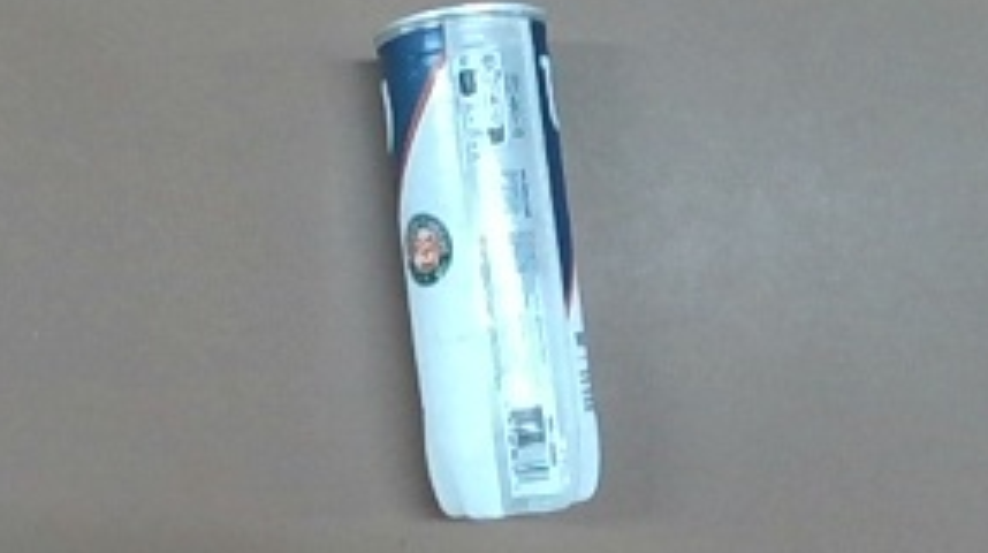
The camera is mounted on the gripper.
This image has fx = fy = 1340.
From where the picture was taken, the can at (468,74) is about 541 millimetres away.
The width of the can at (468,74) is 69 millimetres.
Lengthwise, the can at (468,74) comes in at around 208 millimetres.
